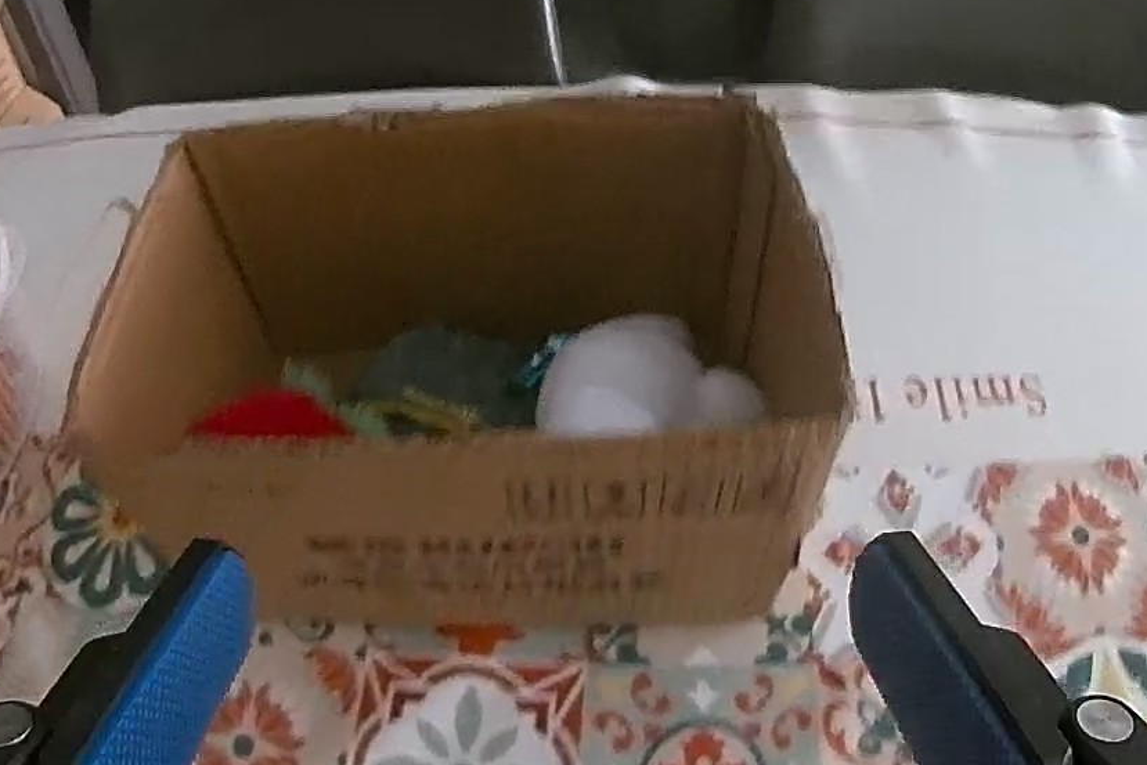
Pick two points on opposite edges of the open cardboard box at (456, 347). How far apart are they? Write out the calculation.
Actual span ~ 19.8 cm
Edge pixels: (449, 110), (465, 626)
Apparent span = sqrt((465 - 449)**2 + (626 - 110)**2) = 516 px
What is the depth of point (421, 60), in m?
0.580
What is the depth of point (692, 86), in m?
1.785
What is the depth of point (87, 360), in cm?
24.3
